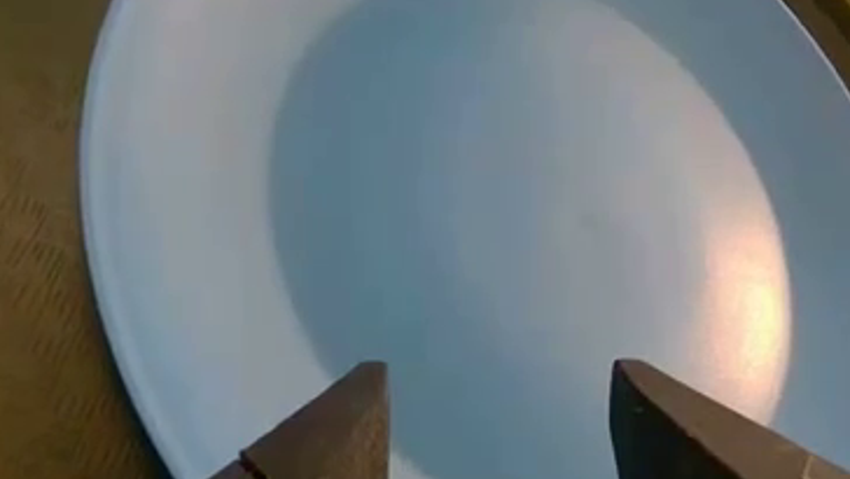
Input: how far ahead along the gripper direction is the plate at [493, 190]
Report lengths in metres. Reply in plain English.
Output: Around 0.097 m forward.
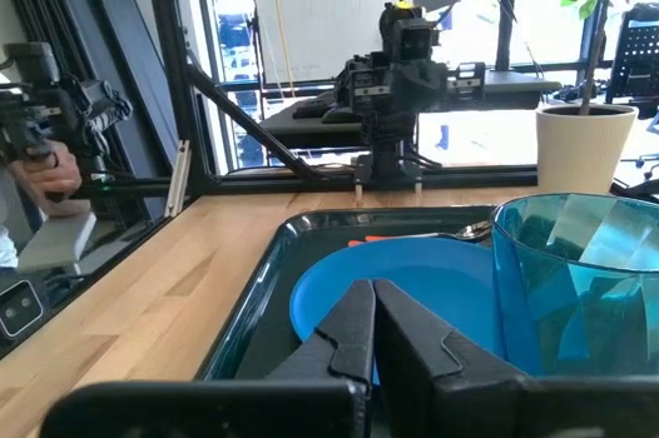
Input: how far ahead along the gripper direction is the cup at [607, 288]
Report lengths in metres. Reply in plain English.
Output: Around 0.035 m forward.
